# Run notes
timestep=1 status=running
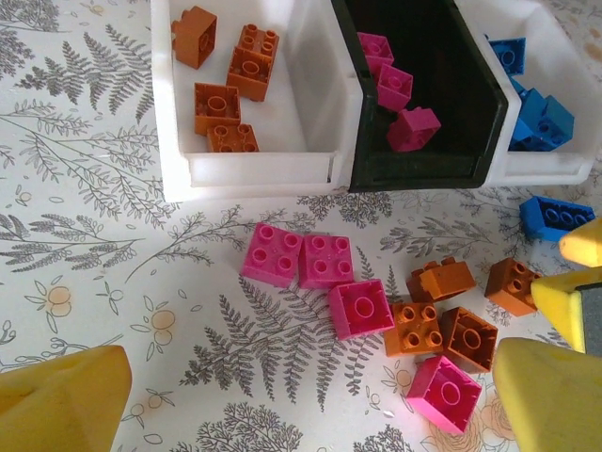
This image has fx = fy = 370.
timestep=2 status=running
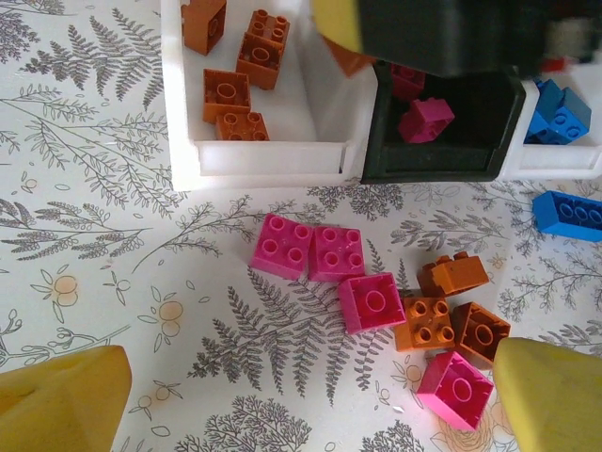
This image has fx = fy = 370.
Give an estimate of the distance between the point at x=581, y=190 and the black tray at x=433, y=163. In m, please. About 0.204 m.
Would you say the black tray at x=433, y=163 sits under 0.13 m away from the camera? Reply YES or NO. NO.
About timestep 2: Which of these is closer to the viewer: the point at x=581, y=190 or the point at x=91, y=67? The point at x=91, y=67.
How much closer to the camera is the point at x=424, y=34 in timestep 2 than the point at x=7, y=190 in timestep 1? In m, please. 0.104 m.
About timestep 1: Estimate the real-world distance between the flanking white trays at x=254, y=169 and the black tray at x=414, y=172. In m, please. About 0.120 m.
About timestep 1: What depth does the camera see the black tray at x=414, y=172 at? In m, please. About 0.269 m.
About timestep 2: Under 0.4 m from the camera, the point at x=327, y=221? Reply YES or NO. YES.
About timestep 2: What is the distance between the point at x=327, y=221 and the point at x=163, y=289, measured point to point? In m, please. About 0.118 m.
